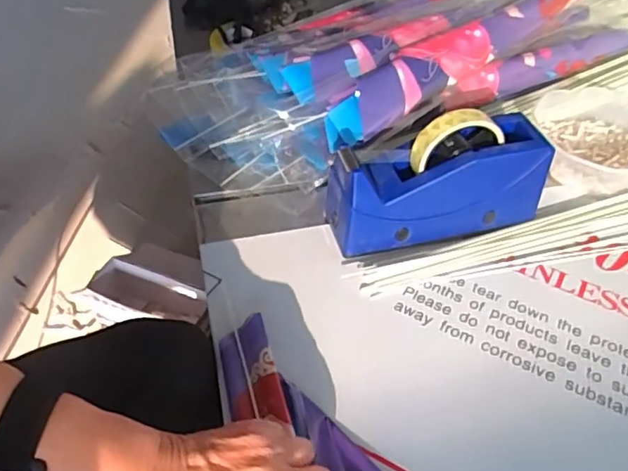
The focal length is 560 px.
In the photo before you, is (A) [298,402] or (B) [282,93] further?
(B) [282,93]

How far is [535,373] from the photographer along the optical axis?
1.503 ft

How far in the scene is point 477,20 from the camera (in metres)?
0.649

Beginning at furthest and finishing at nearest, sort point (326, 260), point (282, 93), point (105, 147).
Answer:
point (105, 147) > point (282, 93) > point (326, 260)

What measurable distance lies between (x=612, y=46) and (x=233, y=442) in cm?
72.8

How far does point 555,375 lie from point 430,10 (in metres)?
0.465

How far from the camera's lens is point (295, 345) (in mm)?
473

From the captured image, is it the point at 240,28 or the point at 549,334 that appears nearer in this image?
the point at 549,334

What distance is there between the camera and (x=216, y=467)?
0.330 m

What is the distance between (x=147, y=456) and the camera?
316 mm

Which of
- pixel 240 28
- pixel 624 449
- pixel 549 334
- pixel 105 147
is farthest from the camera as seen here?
pixel 105 147

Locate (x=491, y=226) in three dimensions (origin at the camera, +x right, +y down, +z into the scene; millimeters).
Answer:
(176, -10, 555)

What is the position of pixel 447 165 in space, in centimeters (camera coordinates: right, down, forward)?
(11.9, -6.3, 49.9)

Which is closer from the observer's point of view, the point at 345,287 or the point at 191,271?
the point at 345,287

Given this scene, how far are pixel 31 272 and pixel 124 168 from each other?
0.321 metres

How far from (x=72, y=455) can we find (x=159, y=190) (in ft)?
3.235

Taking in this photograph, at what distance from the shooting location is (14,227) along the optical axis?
119.3 centimetres

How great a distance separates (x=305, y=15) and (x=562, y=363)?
58.7 cm

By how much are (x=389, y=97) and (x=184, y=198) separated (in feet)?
2.306

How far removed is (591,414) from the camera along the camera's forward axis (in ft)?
1.421

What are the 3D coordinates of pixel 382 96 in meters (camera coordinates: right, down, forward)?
(0.074, -0.149, 0.597)

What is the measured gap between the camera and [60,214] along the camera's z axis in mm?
1225

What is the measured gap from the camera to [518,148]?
50.3cm
